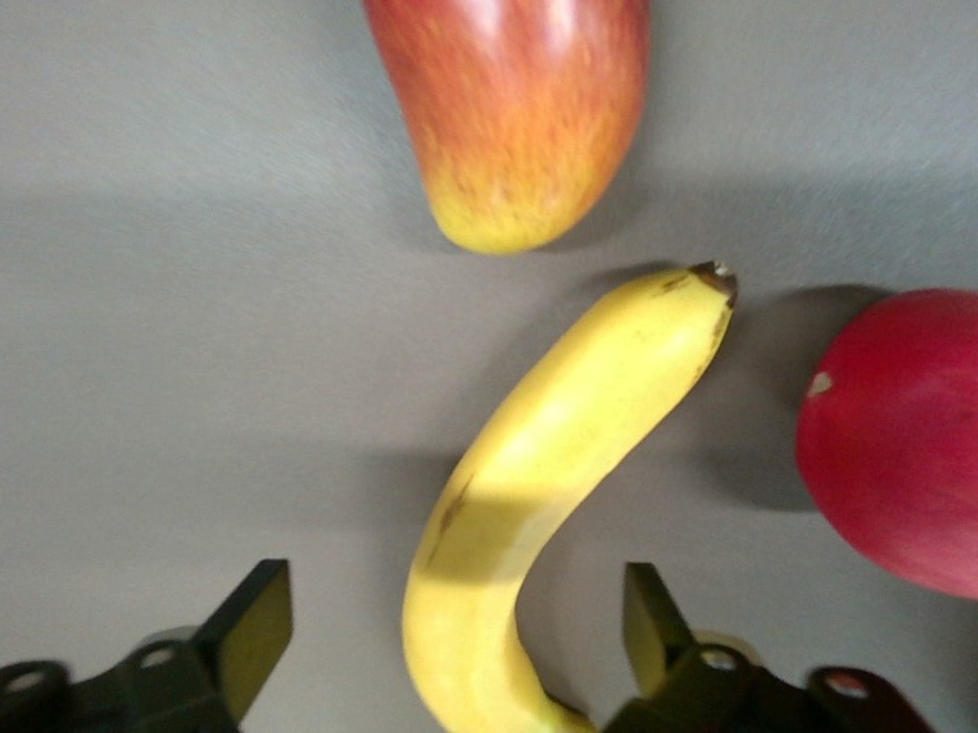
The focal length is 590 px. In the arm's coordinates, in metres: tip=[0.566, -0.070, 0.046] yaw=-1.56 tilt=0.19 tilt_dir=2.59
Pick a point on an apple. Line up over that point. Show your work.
Apple: pixel (521, 92)
Where the gripper would land: (465, 564)
Offset right in the image ~ 0.019 m
Offset up in the image ~ 0.128 m
Image right, in the arm's axes = (cos(yaw), sin(yaw)) = (cos(-1.56), sin(-1.56)) = (0.011, -1.000)
Image up, in the arm's axes = (-sin(yaw), cos(yaw)) = (1.000, 0.011)
Move = offset right * image right + offset up * image up = 0.019 * (0.011, -1.000) + 0.128 * (1.000, 0.011) = (0.128, -0.018) m
Target = tip + move = (0.566, -0.070) + (0.128, -0.018) = (0.694, -0.088) m
Distance to move = sqrt(0.128**2 + (-0.018)**2) = 0.129 m
Lined up before moving (within 0.02 m)? 0.129 >= 0.02, so no
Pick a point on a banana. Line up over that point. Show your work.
Banana: pixel (636, 351)
Where the gripper would land: (465, 564)
Offset right in the image ~ 0.048 m
Offset up in the image ~ 0.066 m
Image right, in the arm's axes = (cos(yaw), sin(yaw)) = (cos(-1.56), sin(-1.56)) = (0.011, -1.000)
Image up, in the arm's axes = (-sin(yaw), cos(yaw)) = (1.000, 0.011)
Move = offset right * image right + offset up * image up = 0.048 * (0.011, -1.000) + 0.066 * (1.000, 0.011) = (0.067, -0.047) m
Target = tip + move = (0.566, -0.070) + (0.067, -0.047) = (0.633, -0.117) m
Distance to move = sqrt(0.067**2 + (-0.047)**2) = 0.082 m
Lined up before moving (within 0.02 m)? 0.082 >= 0.02, so no
